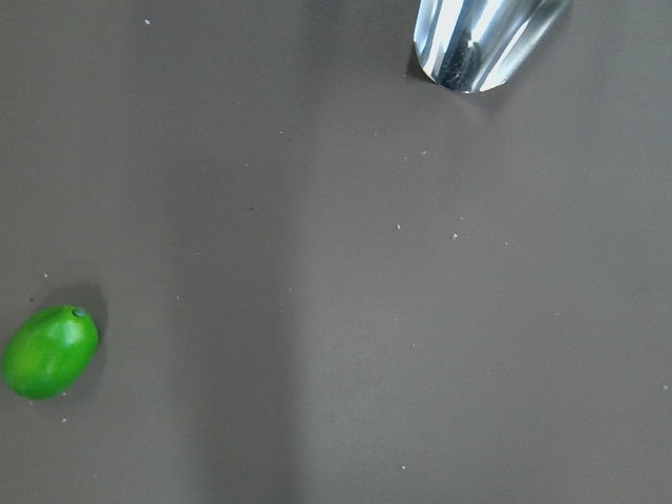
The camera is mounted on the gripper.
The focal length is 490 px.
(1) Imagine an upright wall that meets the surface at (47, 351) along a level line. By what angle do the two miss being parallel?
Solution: 69°
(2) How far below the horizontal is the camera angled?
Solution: 83°
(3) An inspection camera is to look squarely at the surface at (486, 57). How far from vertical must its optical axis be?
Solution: 15°
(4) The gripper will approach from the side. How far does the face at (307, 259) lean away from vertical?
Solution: 90°
